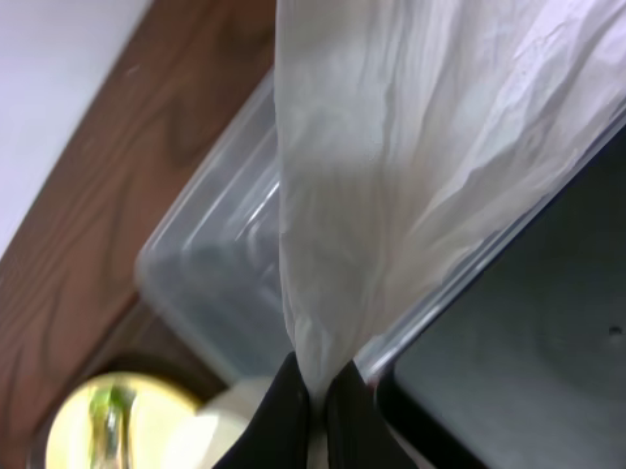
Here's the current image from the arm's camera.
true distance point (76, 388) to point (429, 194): 13.8 inches.
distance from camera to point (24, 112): 11.9 inches.
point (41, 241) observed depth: 14.7 inches.
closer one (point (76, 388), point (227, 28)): Point (227, 28).
